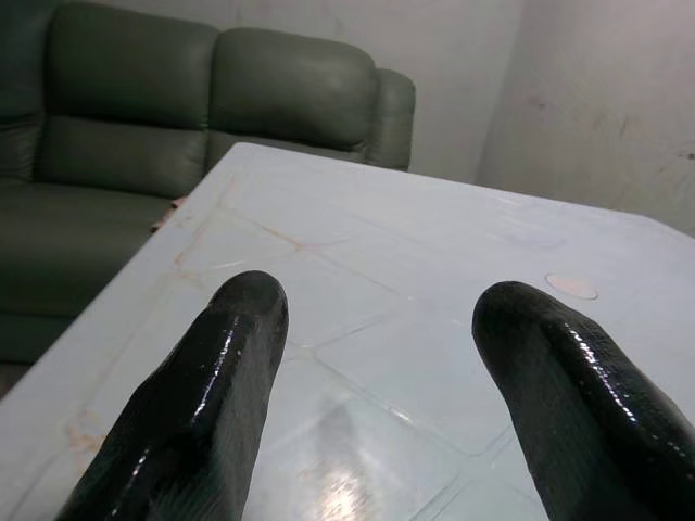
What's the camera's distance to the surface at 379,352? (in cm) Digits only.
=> 28.3
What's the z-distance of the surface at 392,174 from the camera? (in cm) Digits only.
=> 77.1
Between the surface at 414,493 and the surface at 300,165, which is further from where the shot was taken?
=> surface at 300,165
